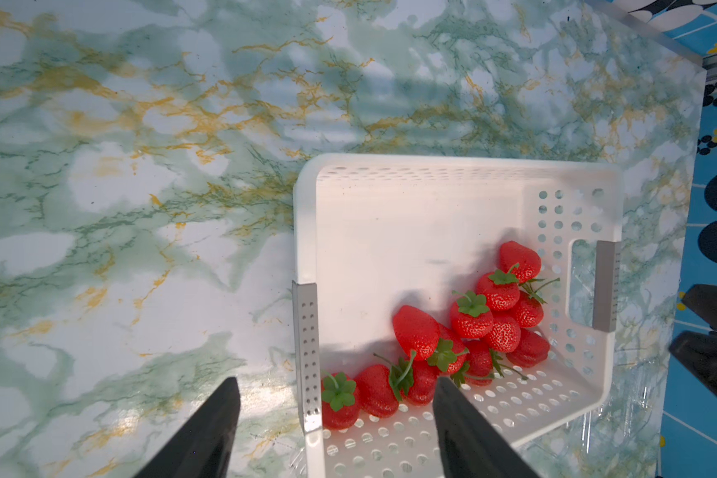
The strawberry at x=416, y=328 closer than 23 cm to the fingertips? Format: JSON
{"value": true}
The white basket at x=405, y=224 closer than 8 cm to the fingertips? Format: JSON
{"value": false}
